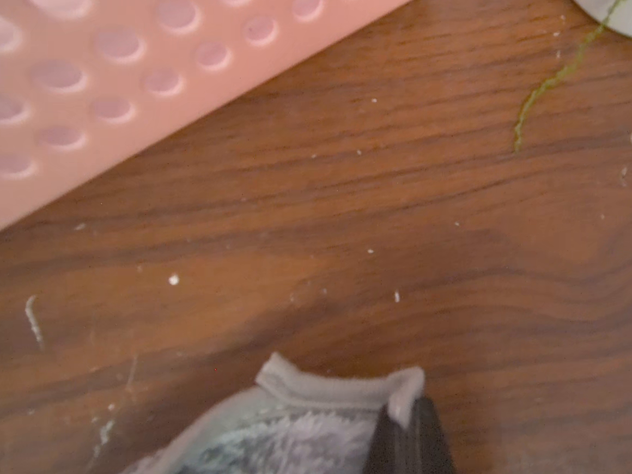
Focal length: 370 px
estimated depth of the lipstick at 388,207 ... not in the image
pink basket position in the image ... 139,25
